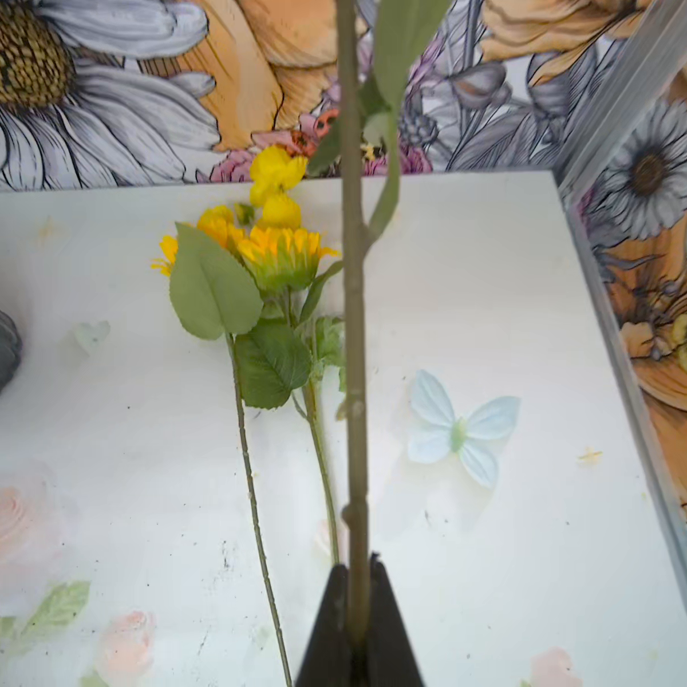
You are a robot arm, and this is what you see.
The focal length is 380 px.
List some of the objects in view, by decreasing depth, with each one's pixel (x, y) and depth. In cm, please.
1. yellow flower: [273, 171]; 42.9 cm
2. yellow flower: [279, 210]; 39.9 cm
3. yellow flower: [277, 259]; 34.5 cm
4. green leaf branch: [213, 295]; 33.3 cm

